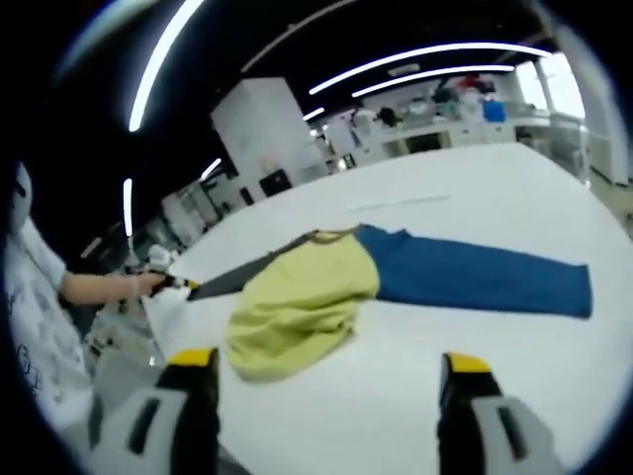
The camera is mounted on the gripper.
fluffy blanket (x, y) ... can't see any fluffy blanket
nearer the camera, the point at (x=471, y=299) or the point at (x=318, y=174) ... point at (x=471, y=299)
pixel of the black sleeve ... (x=242, y=274)
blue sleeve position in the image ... (x=475, y=279)
